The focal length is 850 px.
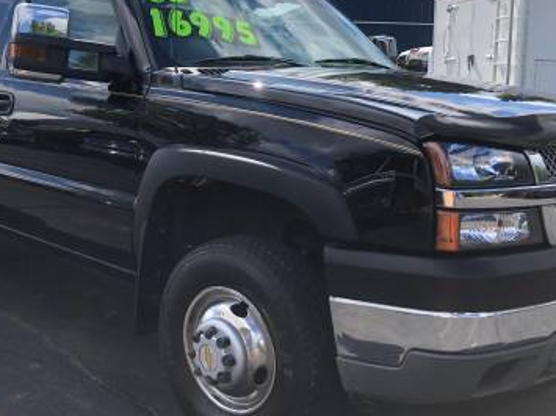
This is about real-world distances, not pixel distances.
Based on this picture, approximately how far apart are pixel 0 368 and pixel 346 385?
196 cm

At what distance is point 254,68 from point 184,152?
0.67 meters

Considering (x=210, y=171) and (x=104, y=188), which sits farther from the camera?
(x=104, y=188)

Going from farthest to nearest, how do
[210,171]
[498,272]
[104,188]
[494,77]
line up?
1. [494,77]
2. [104,188]
3. [210,171]
4. [498,272]

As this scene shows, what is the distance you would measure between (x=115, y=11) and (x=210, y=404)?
178 centimetres

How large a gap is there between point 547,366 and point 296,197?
99 centimetres

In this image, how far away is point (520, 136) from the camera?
8.91 feet

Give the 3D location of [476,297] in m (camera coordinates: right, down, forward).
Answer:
(0.59, 0.27, 2.57)

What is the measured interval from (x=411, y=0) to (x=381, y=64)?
2702cm

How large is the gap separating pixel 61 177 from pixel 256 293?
1.39 metres

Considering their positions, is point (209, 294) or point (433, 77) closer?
point (209, 294)

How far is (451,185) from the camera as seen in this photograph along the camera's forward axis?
2.61m

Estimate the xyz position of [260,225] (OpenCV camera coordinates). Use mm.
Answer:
(-67, 68, 3241)

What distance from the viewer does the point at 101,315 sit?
4.88m

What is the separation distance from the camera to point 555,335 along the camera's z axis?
9.08 feet

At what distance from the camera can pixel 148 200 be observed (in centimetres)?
335

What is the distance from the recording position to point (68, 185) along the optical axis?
3.86m

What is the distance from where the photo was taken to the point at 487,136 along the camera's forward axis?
2.66m

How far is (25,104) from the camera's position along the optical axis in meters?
4.08

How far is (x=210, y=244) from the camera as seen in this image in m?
3.17

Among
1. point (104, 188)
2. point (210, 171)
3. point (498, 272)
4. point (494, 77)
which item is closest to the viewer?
point (498, 272)

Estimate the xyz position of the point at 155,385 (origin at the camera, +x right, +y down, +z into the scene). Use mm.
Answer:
(-560, 812, 3896)

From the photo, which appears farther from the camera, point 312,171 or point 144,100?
point 144,100
